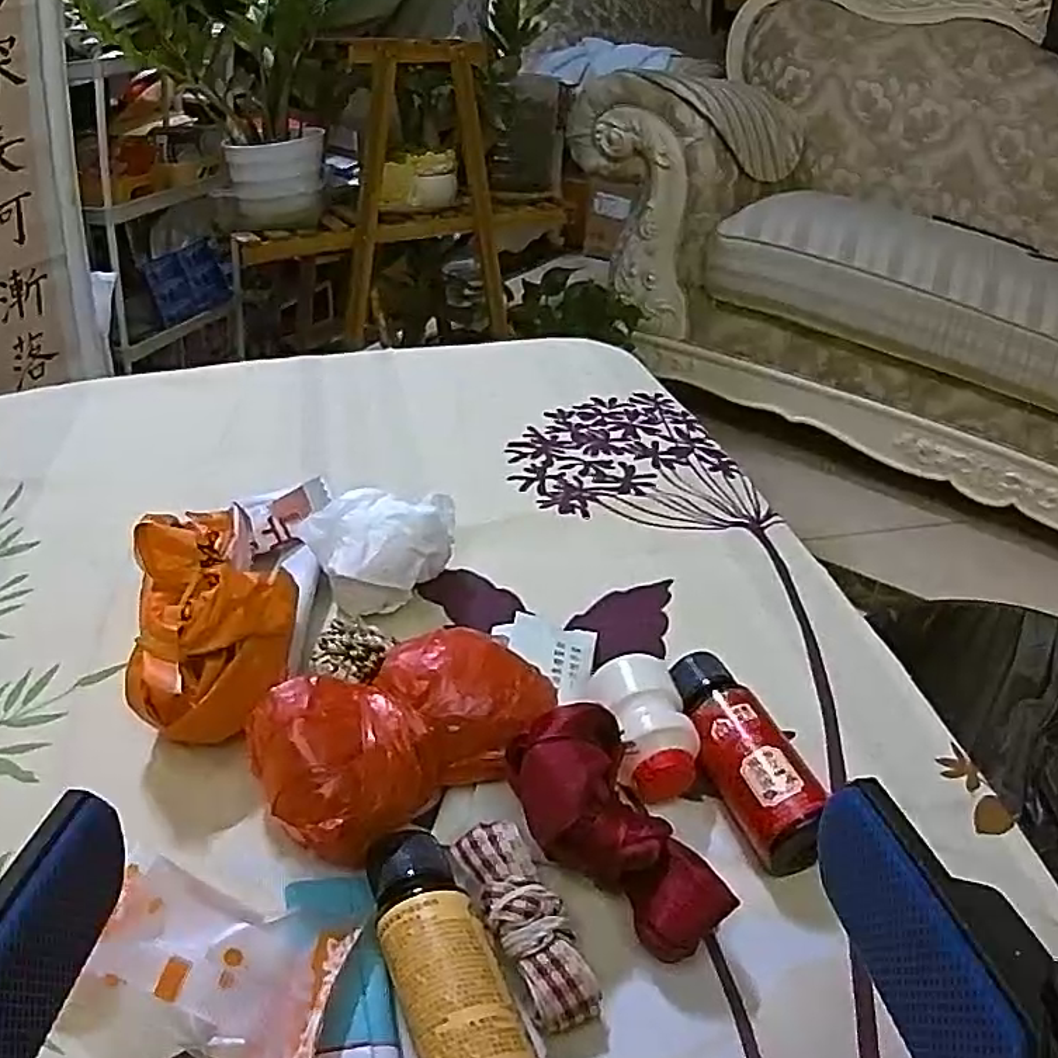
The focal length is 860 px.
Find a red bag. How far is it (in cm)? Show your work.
Location: (453, 679)
Edge pixels: (427, 635), (505, 748)
Apparent span = sqrt((505 - 427)^2 + (748 - 635)^2) = 137 px
Physical span: about 3.6 cm
Distance = focal length * physical span / apparent span = 860 * 3.6 / 137 = 22.6 cm
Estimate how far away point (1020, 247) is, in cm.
152.0
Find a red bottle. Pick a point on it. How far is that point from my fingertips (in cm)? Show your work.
Where the fingertips would meet: pixel (465, 785), depth: about 13.1 cm
Red bottle: pixel (765, 780), depth: about 20.9 cm
Forward = object depth - fingertip depth = 20.9 - 13.1 = 7.8 cm
Right of the fingertips: about 7.7 cm
Down from the fingertips: about 2.2 cm
Distance = sqrt(forward^2 + right^2 + down^2) = sqrt(7.8^2 + 7.7^2 + 2.2^2) = 11.2 cm
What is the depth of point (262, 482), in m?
0.367
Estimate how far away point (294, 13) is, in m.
1.037
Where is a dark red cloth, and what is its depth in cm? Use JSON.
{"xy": [562, 760], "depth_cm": 19.8}
